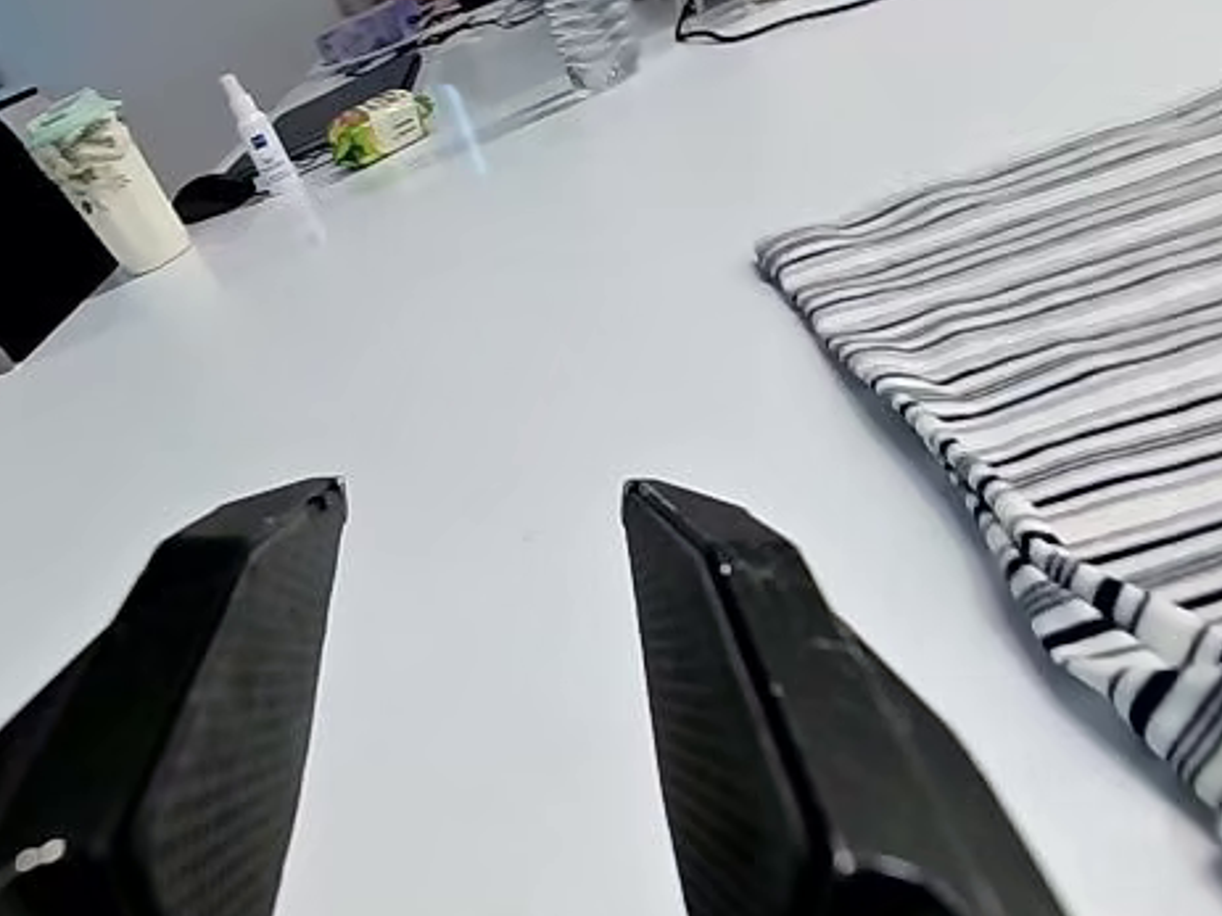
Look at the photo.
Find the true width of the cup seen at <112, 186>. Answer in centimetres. Just about 7.8 cm.
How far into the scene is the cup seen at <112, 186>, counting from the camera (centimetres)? It's roughly 75.4 cm from the lens.
